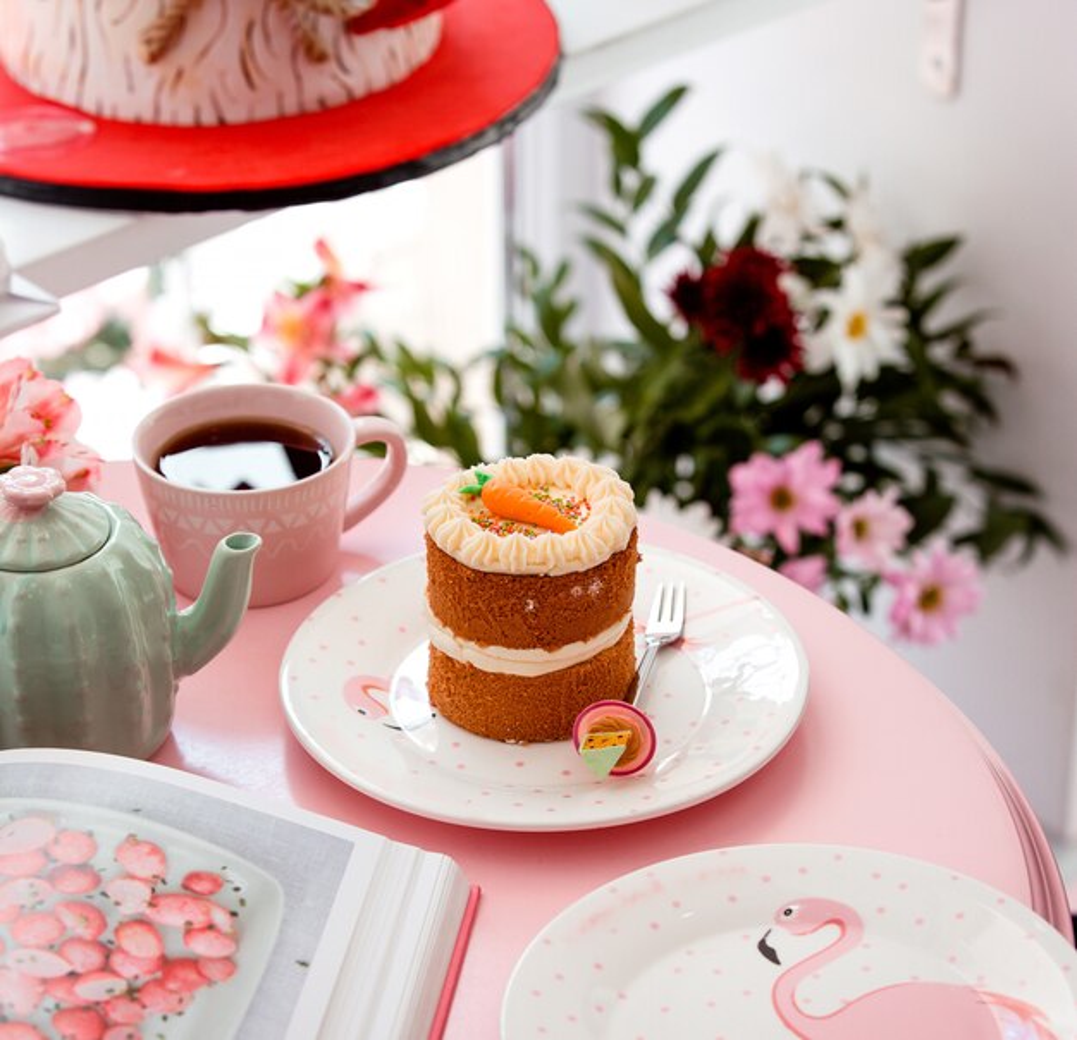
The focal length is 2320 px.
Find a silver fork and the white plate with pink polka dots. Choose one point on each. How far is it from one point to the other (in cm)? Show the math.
Silver fork: pixel (659, 631), depth ≈ 94.8 cm
White plate with pink polka dots: pixel (539, 784), depth ≈ 87.4 cm
Difference across the image ≈ 7.3 cm
Depth difference = 94.8 − 87.4 = 7.4 cm
Distance = √(difference across the image² + depth difference²) = √(7.3² + 7.4²) = 10.4 cm
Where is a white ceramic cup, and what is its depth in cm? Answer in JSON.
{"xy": [272, 511], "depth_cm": 95.0}
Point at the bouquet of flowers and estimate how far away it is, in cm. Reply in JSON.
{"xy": [778, 387], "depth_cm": 153.2}
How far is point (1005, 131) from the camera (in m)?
1.380
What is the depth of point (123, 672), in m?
0.854
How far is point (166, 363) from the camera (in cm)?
128.8
